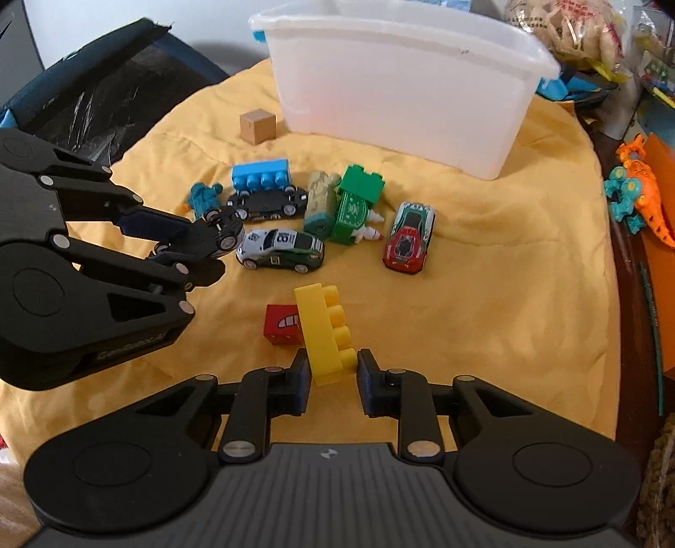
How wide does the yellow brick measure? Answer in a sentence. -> The yellow brick is roughly 0.020 metres across.
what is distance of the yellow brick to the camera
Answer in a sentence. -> The range from the camera to the yellow brick is 0.134 metres.
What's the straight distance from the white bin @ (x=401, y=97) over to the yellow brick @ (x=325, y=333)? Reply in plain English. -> Straight-line distance, the white bin to the yellow brick: 0.213 metres.
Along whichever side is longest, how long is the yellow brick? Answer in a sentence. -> At full length, the yellow brick measures close to 0.046 metres.
